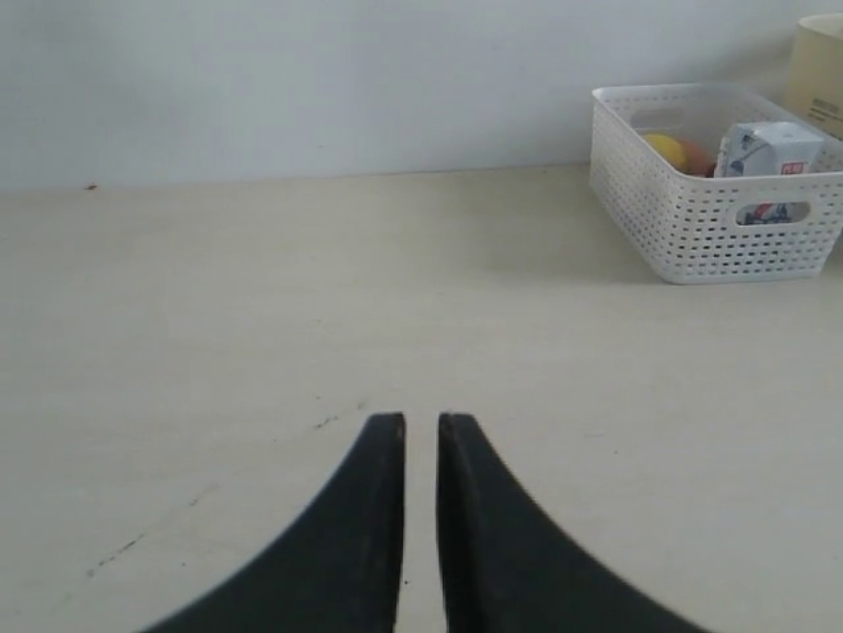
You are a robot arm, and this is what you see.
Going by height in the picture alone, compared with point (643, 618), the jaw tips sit higher.
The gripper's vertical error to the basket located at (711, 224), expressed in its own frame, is 5 cm down.
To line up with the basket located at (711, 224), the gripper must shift right.
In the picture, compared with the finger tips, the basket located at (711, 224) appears higher.
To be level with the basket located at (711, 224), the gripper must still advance 35 cm.
